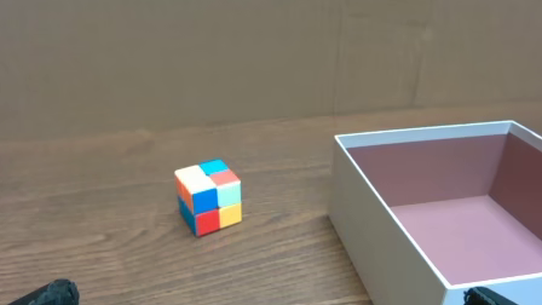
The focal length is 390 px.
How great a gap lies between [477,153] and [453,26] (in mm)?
304

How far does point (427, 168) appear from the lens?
15.81 inches

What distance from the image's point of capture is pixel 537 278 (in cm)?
20.8

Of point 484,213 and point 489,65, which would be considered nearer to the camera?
point 484,213

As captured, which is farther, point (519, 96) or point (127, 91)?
point (519, 96)

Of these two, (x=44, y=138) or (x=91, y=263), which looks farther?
(x=44, y=138)

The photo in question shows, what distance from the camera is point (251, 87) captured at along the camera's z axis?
1.973 feet

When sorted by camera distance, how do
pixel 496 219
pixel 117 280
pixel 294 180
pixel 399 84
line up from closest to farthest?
1. pixel 117 280
2. pixel 496 219
3. pixel 294 180
4. pixel 399 84

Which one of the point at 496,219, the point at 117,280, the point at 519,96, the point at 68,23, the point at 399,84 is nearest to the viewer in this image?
the point at 117,280

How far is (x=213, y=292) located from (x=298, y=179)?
0.190 meters

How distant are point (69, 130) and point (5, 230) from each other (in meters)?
0.223

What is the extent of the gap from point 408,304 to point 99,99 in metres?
0.493

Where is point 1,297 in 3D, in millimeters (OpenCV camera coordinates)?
(-218, 117, 312)

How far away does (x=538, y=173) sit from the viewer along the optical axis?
365mm

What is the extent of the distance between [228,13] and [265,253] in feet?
1.128

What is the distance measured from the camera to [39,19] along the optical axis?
1.655 ft

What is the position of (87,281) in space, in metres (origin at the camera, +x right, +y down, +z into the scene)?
(-0.154, 0.109, 0.327)

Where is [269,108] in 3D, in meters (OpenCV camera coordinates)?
(-0.003, -0.069, 0.623)

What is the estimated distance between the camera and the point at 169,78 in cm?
57.1

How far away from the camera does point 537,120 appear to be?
62.7 cm

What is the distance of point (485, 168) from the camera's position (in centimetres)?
41.5

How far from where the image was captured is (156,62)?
557mm

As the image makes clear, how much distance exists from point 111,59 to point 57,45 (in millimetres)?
69
